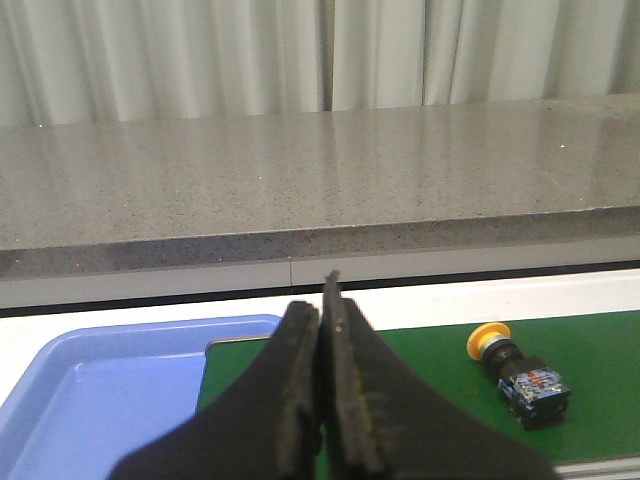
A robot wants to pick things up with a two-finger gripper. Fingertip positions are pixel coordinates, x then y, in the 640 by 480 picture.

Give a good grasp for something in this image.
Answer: [[511, 421], [571, 405]]

